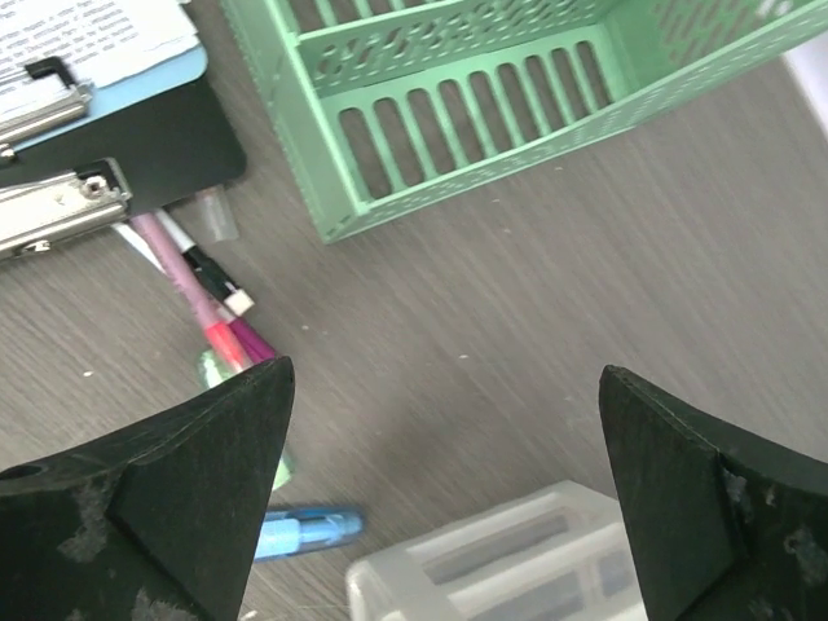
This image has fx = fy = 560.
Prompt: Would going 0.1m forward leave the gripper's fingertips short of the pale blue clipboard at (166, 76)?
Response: Yes

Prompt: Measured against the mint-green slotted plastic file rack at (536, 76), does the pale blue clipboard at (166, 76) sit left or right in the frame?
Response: Left

